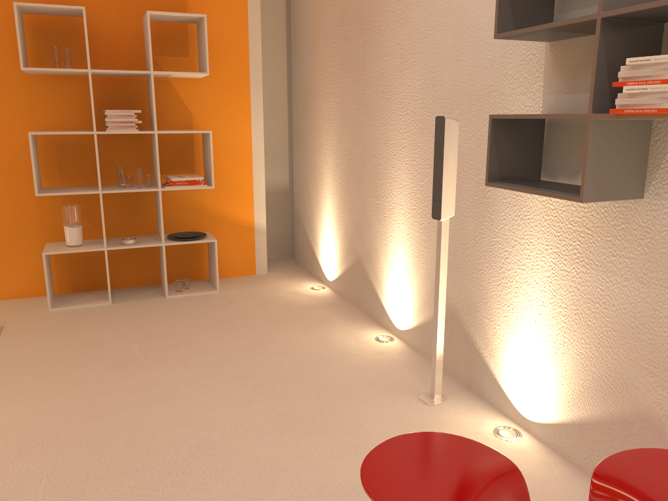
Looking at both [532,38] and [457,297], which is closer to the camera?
[532,38]

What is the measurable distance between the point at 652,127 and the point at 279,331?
2432 millimetres

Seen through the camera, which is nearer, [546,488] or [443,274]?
[546,488]

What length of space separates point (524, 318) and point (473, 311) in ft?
1.21

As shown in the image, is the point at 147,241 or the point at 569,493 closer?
the point at 569,493

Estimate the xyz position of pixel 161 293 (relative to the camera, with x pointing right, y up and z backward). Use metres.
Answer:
(-1.32, -0.33, -4.42)

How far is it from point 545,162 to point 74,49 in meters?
3.40

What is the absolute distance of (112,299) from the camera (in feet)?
14.0

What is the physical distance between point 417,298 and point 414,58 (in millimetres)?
1309

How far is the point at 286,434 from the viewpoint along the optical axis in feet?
8.05

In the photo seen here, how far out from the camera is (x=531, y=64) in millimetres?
2265

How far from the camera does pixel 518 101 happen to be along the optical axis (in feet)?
7.73

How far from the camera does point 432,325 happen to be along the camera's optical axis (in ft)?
10.3

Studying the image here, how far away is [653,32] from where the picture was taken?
1.72m

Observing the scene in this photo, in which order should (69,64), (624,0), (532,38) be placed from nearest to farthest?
1. (624,0)
2. (532,38)
3. (69,64)

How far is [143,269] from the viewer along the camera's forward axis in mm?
4577

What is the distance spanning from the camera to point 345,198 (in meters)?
4.12

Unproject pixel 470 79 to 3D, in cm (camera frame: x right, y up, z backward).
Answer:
(62, 78, -264)

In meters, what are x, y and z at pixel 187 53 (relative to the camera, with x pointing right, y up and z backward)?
(-1.10, 1.48, -4.36)

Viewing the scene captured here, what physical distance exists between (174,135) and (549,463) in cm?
347

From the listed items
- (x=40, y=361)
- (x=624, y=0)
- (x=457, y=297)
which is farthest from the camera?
(x=40, y=361)

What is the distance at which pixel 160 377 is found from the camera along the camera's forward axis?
2989mm

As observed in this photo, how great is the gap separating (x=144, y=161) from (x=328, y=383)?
96.8 inches
